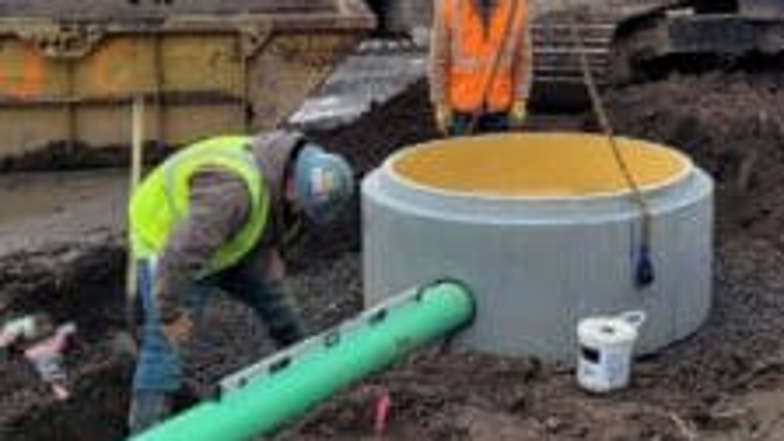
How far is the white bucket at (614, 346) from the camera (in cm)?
568.4
